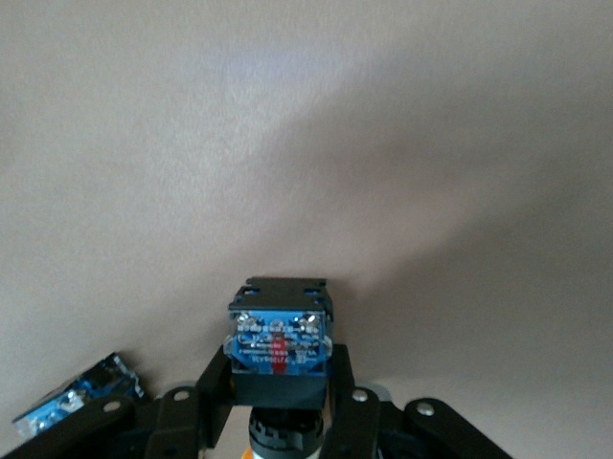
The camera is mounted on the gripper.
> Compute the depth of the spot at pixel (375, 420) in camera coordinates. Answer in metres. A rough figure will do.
0.10 metres
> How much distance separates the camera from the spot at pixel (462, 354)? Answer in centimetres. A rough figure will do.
15 centimetres
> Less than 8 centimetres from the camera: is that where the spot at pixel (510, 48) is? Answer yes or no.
no
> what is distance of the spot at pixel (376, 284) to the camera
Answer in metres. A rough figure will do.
0.15 metres
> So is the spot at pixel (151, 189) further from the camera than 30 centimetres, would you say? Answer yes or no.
no
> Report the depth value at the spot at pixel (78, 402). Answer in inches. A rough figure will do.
6 inches
